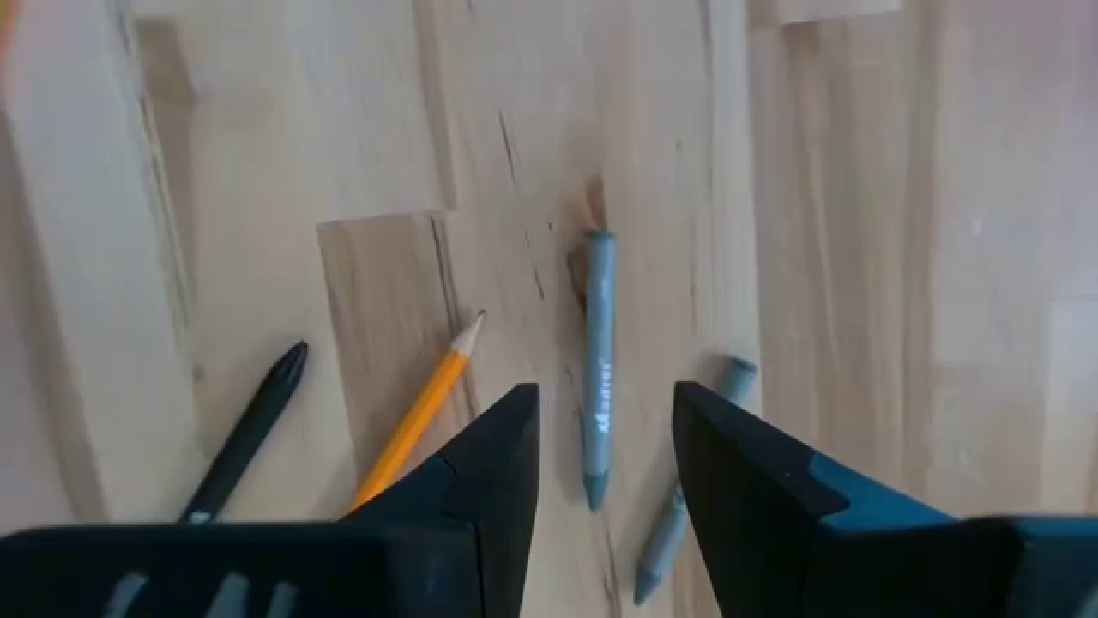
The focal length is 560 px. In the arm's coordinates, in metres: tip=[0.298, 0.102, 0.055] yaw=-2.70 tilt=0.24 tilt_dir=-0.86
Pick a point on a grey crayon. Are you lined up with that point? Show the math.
Grey crayon: at (596, 368)
Where the gripper would land: (607, 344)
Gap right in the picture ≈ -0.003 m
Gap up in the picture ≈ -0.007 m
Picture right, in the arm's axes = (cos(yaw), sin(yaw)) = (cos(-2.70), sin(-2.70)) = (-0.904, -0.427)
Picture up, in the arm's axes = (-sin(yaw), cos(yaw)) = (0.427, -0.904)
Move = gap right * picture right + gap up * picture up = -0.003 * (-0.904, -0.427) + (-0.007) * (0.427, -0.904) = (0.000, 0.008) m
New position = tip + move = (0.298, 0.102) + (0.000, 0.008) = (0.298, 0.110) m
Distance to move = sqrt(0.000^2 + 0.008^2) = 0.008 m
Lined up (within 0.02 m)? 0.008 < 0.02, so yes
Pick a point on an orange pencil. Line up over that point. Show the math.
Orange pencil: at (416, 412)
Where the gripper would land: (607, 344)
Gap right in the picture ≈ -0.059 m
Gap up in the picture ≈ -0.021 m
Picture right, in the arm's axes = (cos(yaw), sin(yaw)) = (cos(-2.70), sin(-2.70)) = (-0.904, -0.427)
Picture up, in the arm's axes = (-sin(yaw), cos(yaw)) = (0.427, -0.904)
Move = gap right * picture right + gap up * picture up = -0.059 * (-0.904, -0.427) + (-0.021) * (0.427, -0.904) = (0.044, 0.044) m
New position = tip + move = (0.298, 0.102) + (0.044, 0.044) = (0.342, 0.146) m
Distance to move = sqrt(0.044^2 + 0.044^2) = 0.062 m
Already lined up (within 0.02 m)? 0.062 >= 0.02, so no
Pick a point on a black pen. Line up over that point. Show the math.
Black pen: at (246, 431)
Where the gripper would land: (607, 344)
Gap right in the picture ≈ -0.113 m
Gap up in the picture ≈ -0.028 m
Picture right, in the arm's axes = (cos(yaw), sin(yaw)) = (cos(-2.70), sin(-2.70)) = (-0.904, -0.427)
Picture up, in the arm's axes = (-sin(yaw), cos(yaw)) = (0.427, -0.904)
Move = gap right * picture right + gap up * picture up = -0.113 * (-0.904, -0.427) + (-0.028) * (0.427, -0.904) = (0.090, 0.074) m
New position = tip + move = (0.298, 0.102) + (0.090, 0.074) = (0.388, 0.176) m
Distance to move = sqrt(0.090^2 + 0.074^2) = 0.117 m
Already lined up (within 0.02 m)? 0.117 >= 0.02, so no
